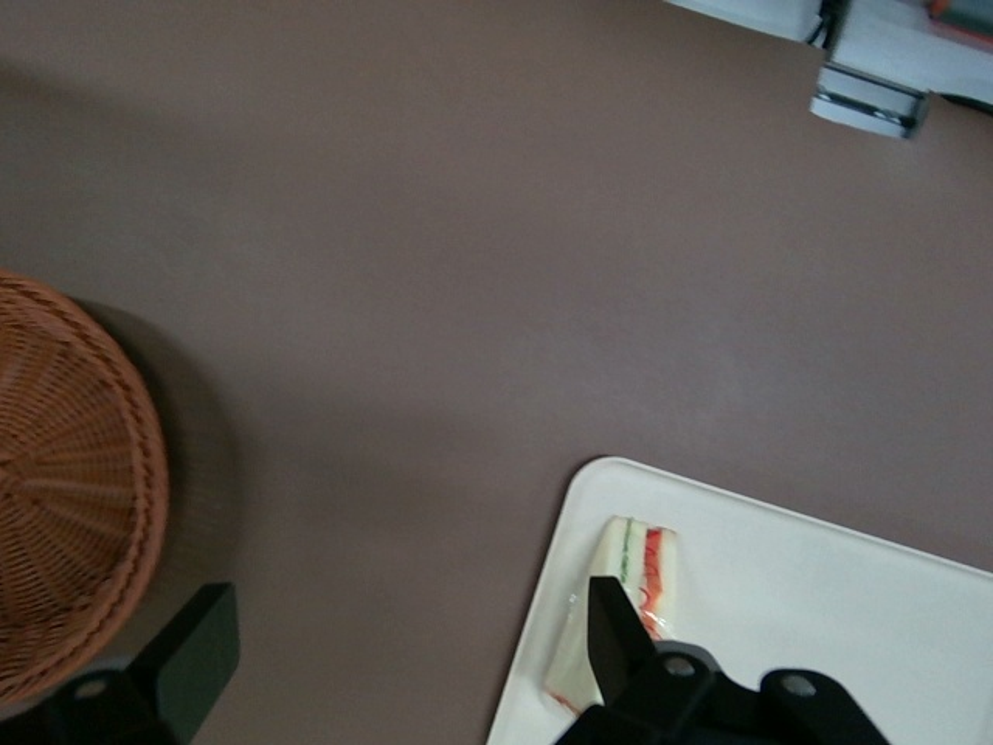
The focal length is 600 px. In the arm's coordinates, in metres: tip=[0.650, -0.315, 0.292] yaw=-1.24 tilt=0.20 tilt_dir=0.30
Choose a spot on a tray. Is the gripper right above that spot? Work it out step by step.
Tray: at (807, 606)
Where the gripper would land: (480, 465)
Offset right in the image ≈ 0.242 m
Offset up in the image ≈ -0.108 m
Image right, in the arm's axes = (cos(yaw), sin(yaw)) = (cos(-1.24), sin(-1.24)) = (0.325, -0.946)
Image up, in the arm's axes = (-sin(yaw), cos(yaw)) = (0.946, 0.325)
Move = offset right * image right + offset up * image up = 0.242 * (0.325, -0.946) + (-0.108) * (0.946, 0.325) = (-0.024, -0.264) m
Goal = tip + move = (0.650, -0.315) + (-0.024, -0.264) = (0.626, -0.579) m
Distance to move = sqrt((-0.024)^2 + (-0.264)^2) = 0.265 m
Lined up (within 0.02 m)? 0.265 >= 0.02, so no
